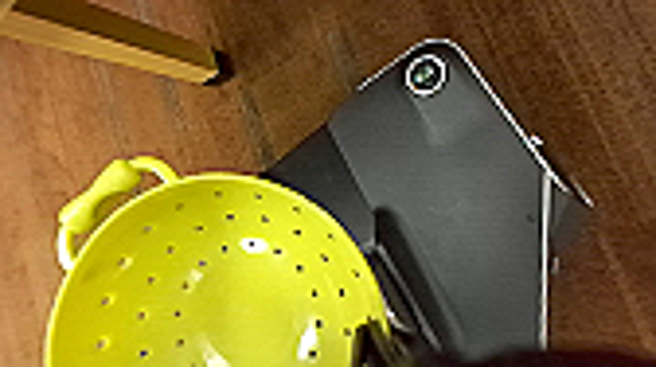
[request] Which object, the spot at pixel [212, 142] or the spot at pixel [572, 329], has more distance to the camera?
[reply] spot at pixel [212, 142]
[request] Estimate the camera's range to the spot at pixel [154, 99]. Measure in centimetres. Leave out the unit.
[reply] 119.4
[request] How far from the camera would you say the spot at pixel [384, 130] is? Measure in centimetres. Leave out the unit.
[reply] 52.7
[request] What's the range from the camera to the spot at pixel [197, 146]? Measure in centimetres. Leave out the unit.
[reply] 111.0
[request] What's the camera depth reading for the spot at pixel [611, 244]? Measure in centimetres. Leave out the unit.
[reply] 62.2
